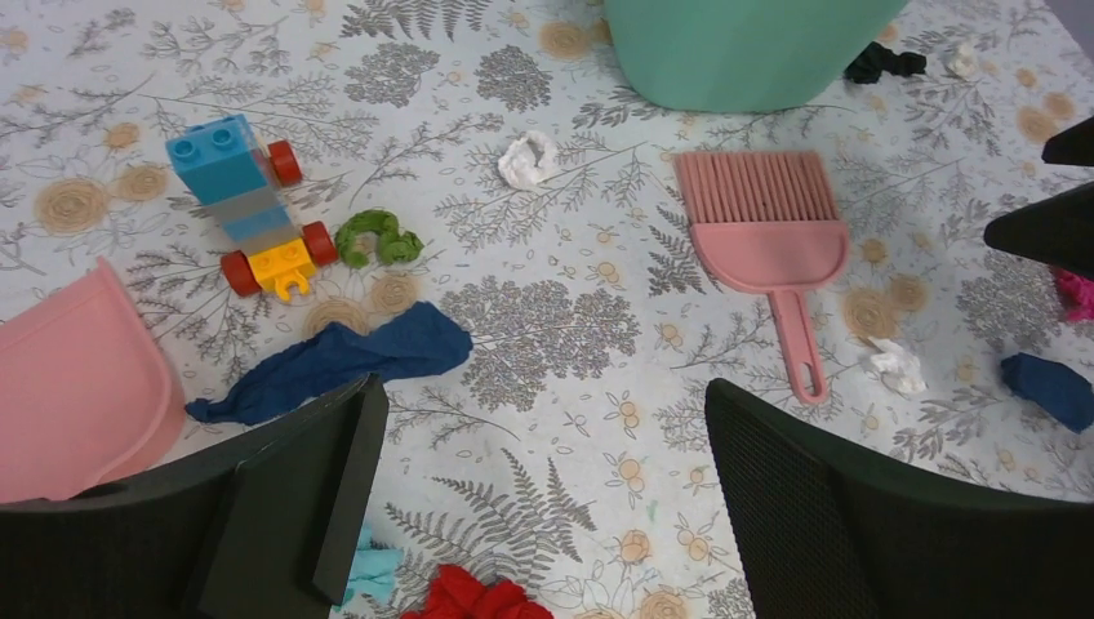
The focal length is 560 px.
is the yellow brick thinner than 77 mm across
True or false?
true

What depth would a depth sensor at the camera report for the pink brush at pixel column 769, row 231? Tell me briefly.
401 mm.

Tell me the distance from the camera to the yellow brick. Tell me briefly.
Close to 319 mm.

